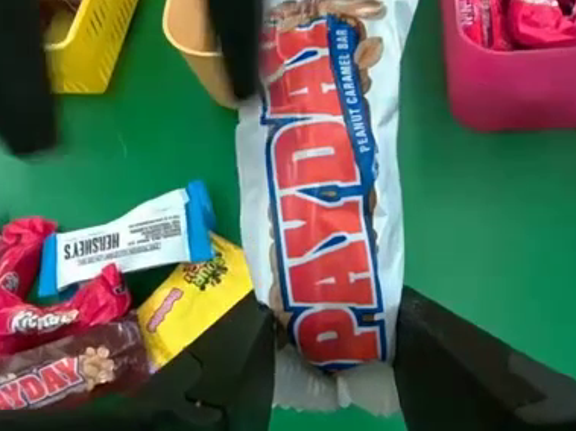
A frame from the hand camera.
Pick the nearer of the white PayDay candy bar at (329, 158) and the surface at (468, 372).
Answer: The surface at (468, 372).
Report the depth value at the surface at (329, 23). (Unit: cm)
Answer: 9.7 cm.
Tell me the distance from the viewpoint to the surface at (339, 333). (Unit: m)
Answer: 0.094 m.
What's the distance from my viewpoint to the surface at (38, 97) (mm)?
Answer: 73 mm.
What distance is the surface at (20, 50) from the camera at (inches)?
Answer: 2.8 in.
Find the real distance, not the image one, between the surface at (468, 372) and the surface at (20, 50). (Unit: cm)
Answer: 7.8 cm.
